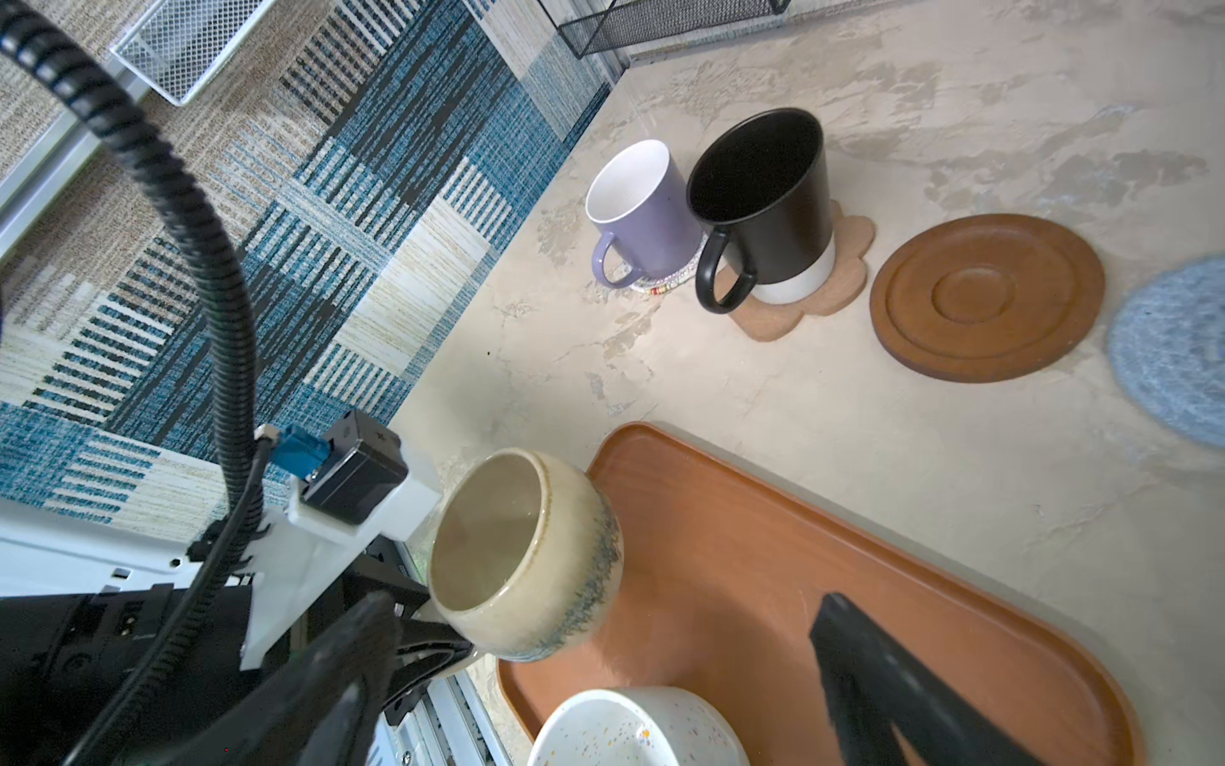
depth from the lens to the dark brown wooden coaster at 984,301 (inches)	10.4
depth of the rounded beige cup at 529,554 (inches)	8.0
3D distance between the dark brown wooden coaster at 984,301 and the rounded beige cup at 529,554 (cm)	29.9
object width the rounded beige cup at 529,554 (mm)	109
